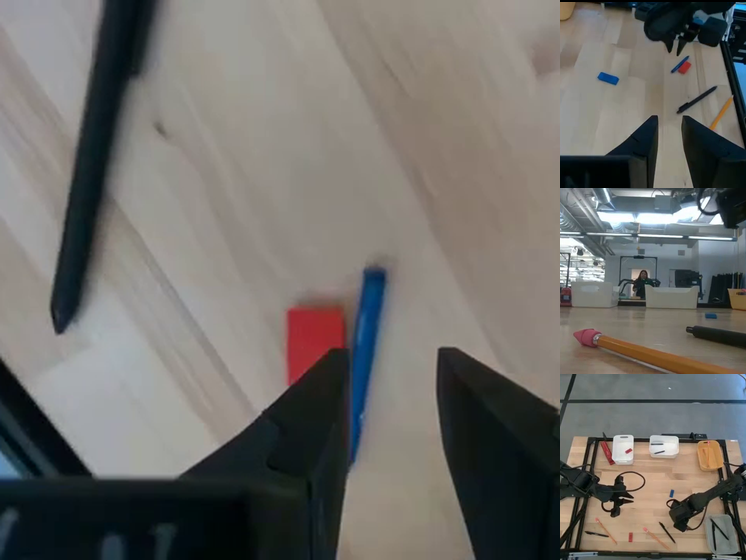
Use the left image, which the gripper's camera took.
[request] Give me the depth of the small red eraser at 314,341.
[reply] 18.4 centimeters from the camera.
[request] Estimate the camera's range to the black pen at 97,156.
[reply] Roughly 18.0 centimeters from the viewpoint.
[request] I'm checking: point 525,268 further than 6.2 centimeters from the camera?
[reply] yes
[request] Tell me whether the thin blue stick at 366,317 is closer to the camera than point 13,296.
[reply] yes
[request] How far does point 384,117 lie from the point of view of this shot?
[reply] Its depth is about 15.3 centimeters.
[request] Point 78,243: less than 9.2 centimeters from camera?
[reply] no
